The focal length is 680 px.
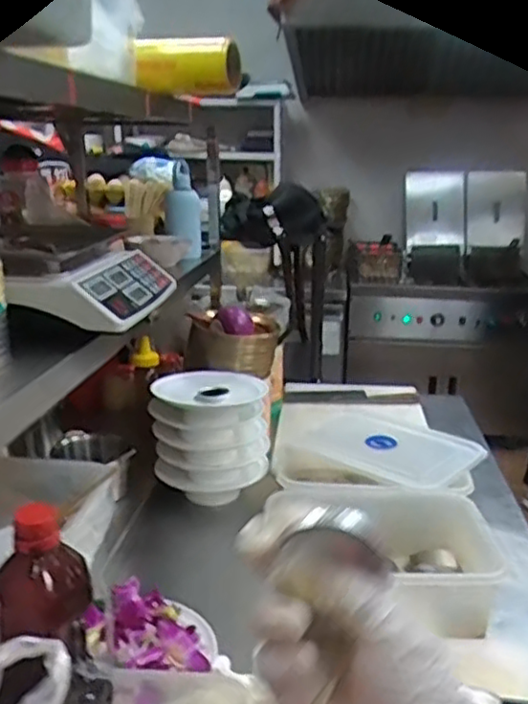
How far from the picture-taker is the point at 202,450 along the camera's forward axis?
1205mm

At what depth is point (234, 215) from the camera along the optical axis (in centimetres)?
181.6

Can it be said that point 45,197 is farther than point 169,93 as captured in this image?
Yes

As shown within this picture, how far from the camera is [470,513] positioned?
1.027 meters

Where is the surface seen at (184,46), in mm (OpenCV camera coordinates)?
(-135, -518, 1164)

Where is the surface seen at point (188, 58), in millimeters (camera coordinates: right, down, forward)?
(-127, -497, 1164)

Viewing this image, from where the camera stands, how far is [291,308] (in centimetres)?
217.3

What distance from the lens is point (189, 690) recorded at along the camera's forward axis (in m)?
0.694

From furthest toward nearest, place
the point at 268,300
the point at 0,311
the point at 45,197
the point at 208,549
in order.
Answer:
1. the point at 268,300
2. the point at 45,197
3. the point at 208,549
4. the point at 0,311

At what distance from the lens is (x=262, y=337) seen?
139.9cm

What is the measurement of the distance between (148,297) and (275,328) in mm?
454

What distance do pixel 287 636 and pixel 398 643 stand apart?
0.154 ft

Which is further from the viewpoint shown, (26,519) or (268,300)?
(268,300)

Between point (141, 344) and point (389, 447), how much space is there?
0.543m

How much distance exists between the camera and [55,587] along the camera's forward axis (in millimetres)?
549

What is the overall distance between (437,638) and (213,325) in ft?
2.307

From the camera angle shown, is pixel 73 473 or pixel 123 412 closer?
pixel 73 473

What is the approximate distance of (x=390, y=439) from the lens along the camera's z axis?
1225 millimetres

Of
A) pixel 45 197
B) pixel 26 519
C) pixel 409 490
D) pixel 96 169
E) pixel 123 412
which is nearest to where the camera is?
pixel 26 519

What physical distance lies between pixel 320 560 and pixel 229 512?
924mm

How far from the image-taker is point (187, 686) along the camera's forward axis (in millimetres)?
694

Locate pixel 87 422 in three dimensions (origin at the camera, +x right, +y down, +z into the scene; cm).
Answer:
(-41.6, 16.7, 163.1)

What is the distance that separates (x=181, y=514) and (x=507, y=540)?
0.552 meters
